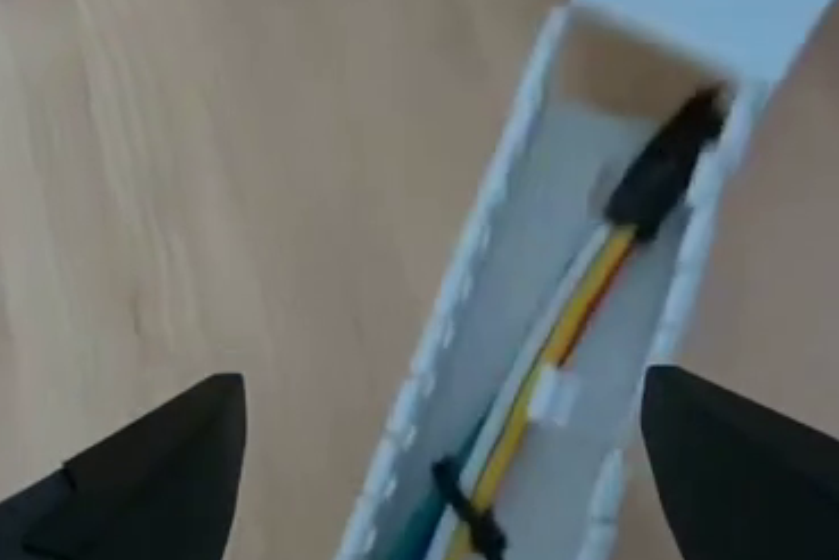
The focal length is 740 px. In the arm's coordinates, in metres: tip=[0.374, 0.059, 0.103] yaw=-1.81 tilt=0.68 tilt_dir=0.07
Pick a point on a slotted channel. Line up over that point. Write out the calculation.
Slotted channel: at (640, 112)
Going straight down, the gripper lands at: (495, 446)
Gap right in the image ≈ 0.045 m
Gap up in the image ≈ 0.092 m
Image right, in the arm's axes = (cos(yaw), sin(yaw)) = (cos(-1.81), sin(-1.81)) = (-0.237, -0.972)
Image up, in the arm's axes = (-sin(yaw), cos(yaw)) = (0.972, -0.237)
Move = gap right × image right + gap up × image up = 0.045 × (-0.237, -0.972) + 0.092 × (0.972, -0.237) = (0.079, -0.066) m
New position = tip + move = (0.374, 0.059) + (0.079, -0.066) = (0.453, -0.007) m
Distance to move = √(0.079² + (-0.066)²) = 0.103 m
Already lined up (within 0.02 m)? 0.103 ≥ 0.02, so no
